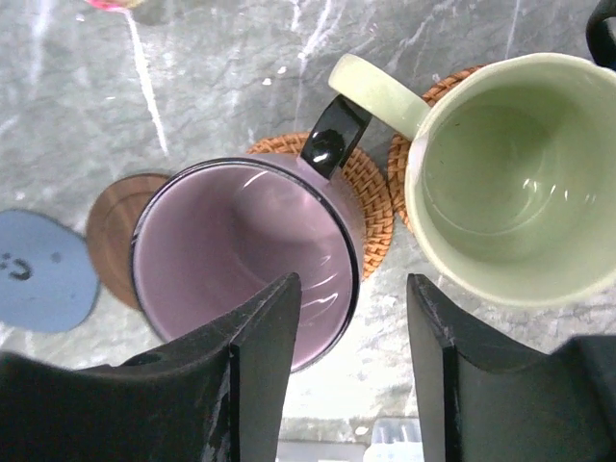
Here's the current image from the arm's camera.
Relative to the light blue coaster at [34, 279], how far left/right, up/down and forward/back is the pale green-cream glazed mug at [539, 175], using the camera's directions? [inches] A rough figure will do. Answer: Right by 12 in, then up by 2 in, then back by 2 in.
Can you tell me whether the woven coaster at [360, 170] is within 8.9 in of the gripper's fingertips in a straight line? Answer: Yes.
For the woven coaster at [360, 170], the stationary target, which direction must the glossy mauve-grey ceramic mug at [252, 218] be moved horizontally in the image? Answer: Right.
